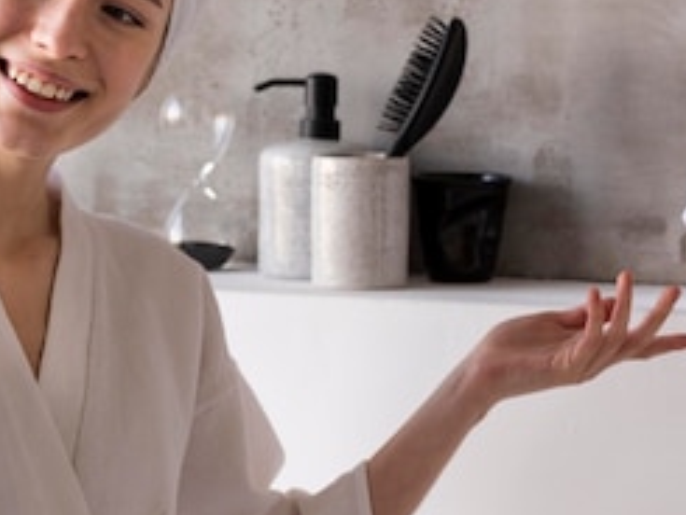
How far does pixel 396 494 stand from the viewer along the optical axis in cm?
166

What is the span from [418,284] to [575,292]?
0.15 meters

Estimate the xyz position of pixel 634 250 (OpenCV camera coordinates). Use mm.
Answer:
(272, -7, 2089)

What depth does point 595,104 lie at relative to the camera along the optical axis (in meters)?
2.08

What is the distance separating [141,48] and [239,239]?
77cm

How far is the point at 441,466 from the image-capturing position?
66.1 inches

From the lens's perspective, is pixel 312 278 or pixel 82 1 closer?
pixel 82 1

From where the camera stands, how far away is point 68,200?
1557 millimetres

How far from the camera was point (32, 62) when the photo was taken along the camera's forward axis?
1394 millimetres

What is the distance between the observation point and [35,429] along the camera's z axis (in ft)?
4.69

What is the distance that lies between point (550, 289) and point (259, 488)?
485 mm

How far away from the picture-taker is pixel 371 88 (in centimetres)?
215

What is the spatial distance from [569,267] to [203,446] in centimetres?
60

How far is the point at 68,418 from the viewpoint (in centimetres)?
146

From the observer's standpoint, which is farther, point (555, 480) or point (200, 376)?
point (555, 480)

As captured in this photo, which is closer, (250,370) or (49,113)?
(49,113)

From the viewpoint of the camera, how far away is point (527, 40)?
209cm

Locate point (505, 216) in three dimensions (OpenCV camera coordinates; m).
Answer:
(0.15, -0.04, 2.12)

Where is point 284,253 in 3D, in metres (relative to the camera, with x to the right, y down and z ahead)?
(-0.06, 0.00, 2.08)

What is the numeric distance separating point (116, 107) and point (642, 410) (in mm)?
655

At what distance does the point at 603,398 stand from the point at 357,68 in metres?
0.44
